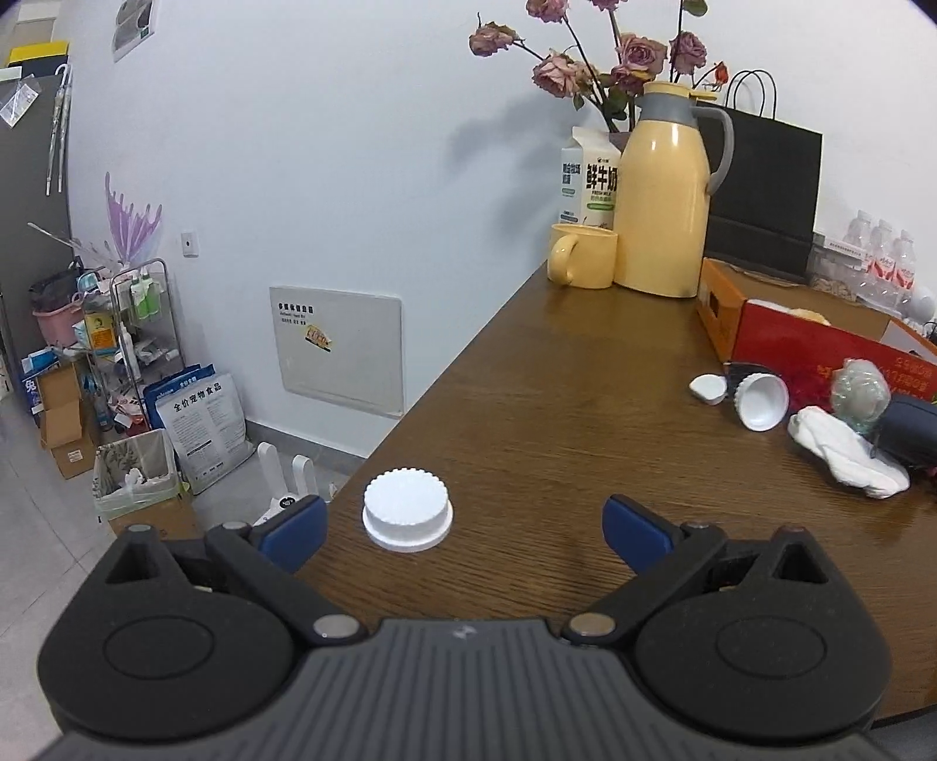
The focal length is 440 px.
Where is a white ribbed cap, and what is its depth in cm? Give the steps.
Pixel: (408, 508)
Endpoints: (363, 510), (452, 510)
Apparent size = 452 - 363 = 89 px
True size ≈ 3.9 cm
Depth = focal length × true size / apparent size = 440 × 3.9 / 89 = 19.3 cm
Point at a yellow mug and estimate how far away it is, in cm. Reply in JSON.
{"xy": [584, 252], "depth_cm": 54.6}
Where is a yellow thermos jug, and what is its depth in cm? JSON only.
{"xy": [665, 181], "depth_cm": 49.0}
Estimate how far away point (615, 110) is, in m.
0.581
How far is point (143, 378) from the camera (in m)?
1.295
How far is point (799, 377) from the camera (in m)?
0.278
